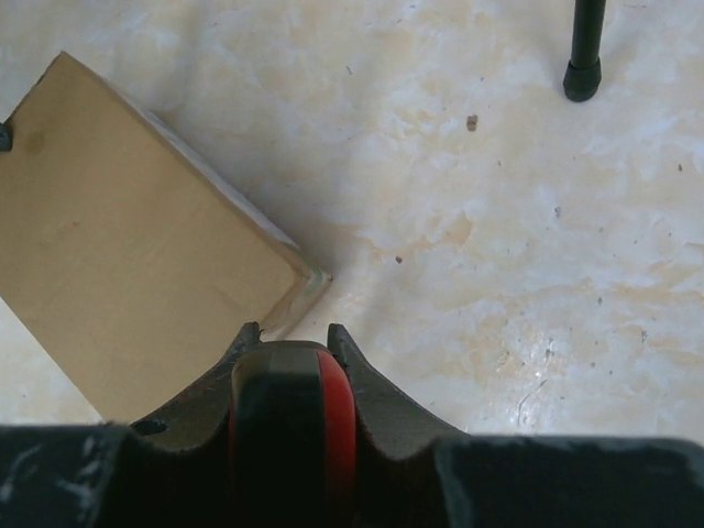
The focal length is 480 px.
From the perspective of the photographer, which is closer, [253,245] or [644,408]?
[253,245]

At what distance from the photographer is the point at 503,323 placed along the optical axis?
0.29 meters

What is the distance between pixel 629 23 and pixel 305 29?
0.646 feet

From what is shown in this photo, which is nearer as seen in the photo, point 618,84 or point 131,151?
point 131,151

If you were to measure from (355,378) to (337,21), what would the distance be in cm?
28.5

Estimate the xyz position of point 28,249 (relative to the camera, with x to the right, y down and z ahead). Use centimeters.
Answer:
(-16.6, -0.8, 22.9)

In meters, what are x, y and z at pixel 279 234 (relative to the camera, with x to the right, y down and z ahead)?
(-0.038, -0.015, 0.248)

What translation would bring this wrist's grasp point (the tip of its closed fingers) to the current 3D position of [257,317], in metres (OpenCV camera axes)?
(-0.025, 0.002, 0.060)

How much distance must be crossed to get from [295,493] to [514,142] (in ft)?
0.88

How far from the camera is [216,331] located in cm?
20.9

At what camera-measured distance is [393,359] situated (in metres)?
0.30

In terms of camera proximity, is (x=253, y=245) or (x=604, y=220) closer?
(x=253, y=245)

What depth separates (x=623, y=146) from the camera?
0.949 ft

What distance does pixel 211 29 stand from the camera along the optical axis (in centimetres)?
32.6

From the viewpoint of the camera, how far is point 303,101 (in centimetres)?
31.5

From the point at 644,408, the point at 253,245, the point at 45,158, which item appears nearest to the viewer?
the point at 253,245

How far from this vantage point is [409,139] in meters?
0.30

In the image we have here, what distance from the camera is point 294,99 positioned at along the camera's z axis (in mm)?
316

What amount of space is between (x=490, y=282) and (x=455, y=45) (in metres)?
0.15

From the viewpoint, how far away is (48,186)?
22.9 cm

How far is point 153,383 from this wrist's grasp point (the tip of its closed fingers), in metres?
0.10

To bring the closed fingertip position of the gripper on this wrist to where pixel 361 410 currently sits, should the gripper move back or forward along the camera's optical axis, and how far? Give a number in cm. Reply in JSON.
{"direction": "back", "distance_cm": 6.6}

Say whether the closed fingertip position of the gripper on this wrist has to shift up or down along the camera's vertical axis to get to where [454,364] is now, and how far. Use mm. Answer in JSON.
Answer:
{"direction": "down", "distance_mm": 39}

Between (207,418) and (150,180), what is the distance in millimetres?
174

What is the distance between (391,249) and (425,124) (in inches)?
3.19

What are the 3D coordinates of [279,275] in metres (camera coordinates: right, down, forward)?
(-0.032, 0.005, 0.207)

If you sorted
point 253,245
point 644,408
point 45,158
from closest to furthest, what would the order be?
point 253,245, point 45,158, point 644,408
